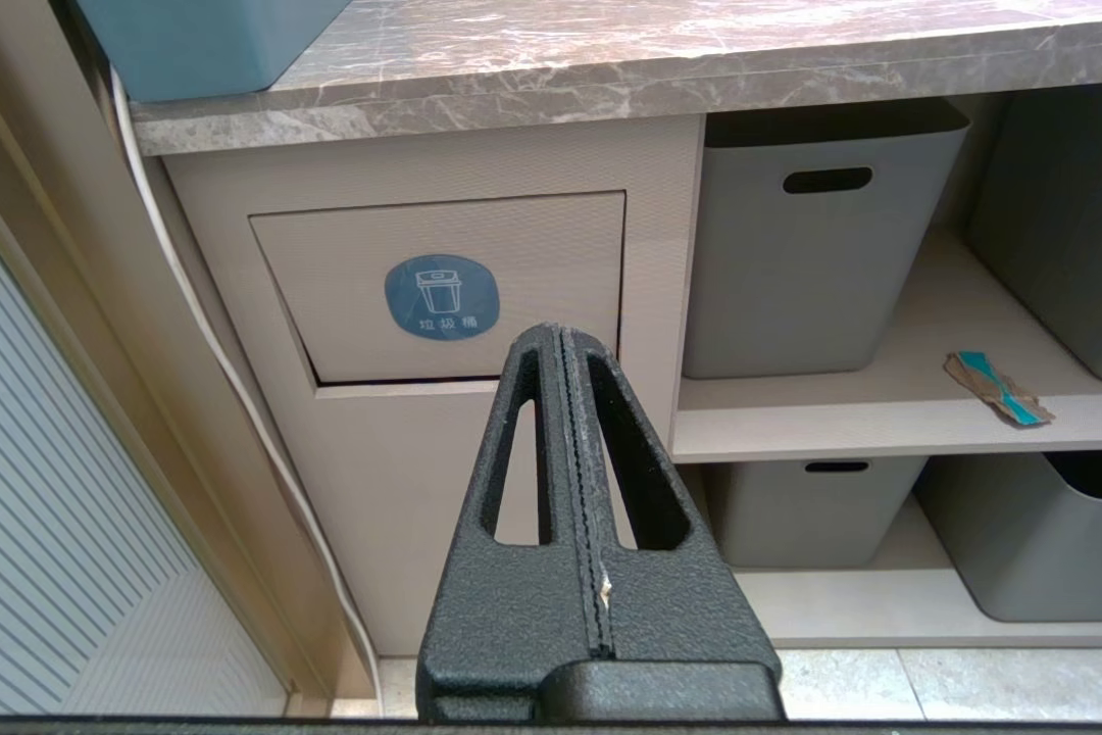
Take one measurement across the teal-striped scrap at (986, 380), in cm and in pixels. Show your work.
Real size ≈ 12.4 cm
Endpoints: (952, 352), (1040, 425)
Size in the image = √((1040 - 952)² + (425 - 352)²) = 114 px
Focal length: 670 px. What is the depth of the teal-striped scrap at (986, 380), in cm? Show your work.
Distance from the camera = focal length · real size / size in the image = 670 · 12.4 / 114 = 72.9 cm
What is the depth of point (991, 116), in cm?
90.3
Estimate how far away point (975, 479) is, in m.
0.95
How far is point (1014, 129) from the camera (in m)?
0.86
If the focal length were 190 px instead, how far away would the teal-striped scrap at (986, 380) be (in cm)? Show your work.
Distance from the camera = focal length · real size / size in the image = 190 · 12.4 / 114 = 20.7 cm
